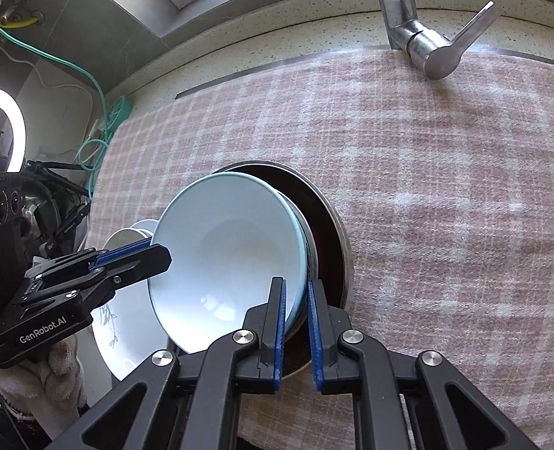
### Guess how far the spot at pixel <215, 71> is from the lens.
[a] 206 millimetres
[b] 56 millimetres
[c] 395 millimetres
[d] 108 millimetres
[c]

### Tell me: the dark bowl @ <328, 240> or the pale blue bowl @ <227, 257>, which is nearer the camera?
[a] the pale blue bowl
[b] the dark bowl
[b]

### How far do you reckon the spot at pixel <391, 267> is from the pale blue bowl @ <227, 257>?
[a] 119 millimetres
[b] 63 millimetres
[a]

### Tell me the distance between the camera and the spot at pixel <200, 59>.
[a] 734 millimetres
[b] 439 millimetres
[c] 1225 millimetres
[b]

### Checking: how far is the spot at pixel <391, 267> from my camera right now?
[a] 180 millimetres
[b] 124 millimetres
[a]

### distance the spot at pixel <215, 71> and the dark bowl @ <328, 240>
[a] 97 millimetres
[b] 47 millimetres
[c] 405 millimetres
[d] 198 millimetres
[c]

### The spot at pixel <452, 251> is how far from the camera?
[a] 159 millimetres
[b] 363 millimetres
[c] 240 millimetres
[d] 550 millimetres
[a]

